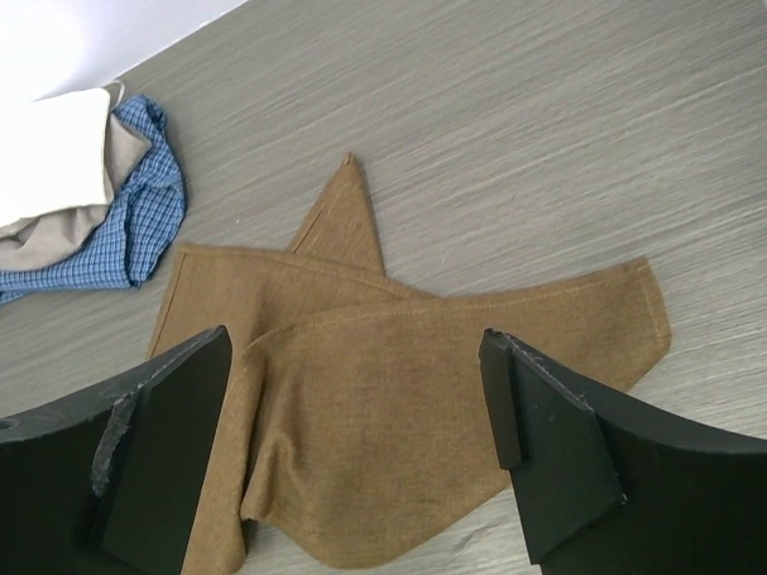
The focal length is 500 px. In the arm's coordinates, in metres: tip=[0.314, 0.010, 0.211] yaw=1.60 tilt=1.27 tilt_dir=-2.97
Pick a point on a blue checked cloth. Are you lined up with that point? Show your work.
Blue checked cloth: at (119, 257)
Going straight down, the gripper lands at: (480, 414)
Offset right in the picture ≈ -0.312 m
Offset up in the picture ≈ 0.149 m
Picture right, in the arm's axes = (cos(yaw), sin(yaw)) = (cos(1.60), sin(1.60)) = (-0.029, 1.000)
Picture up, in the arm's axes = (-sin(yaw), cos(yaw)) = (-1.000, -0.029)
Move = offset right · picture right + offset up · picture up = -0.312 · (-0.029, 1.000) + 0.149 · (-1.000, -0.029) = (-0.140, -0.316) m
Target = tip + move = (0.314, 0.010) + (-0.140, -0.316) = (0.174, -0.306) m
Length of the move = √((-0.140)² + (-0.316)²) = 0.346 m
Lined up (within 0.02 m)? 0.346 ≥ 0.02, so no
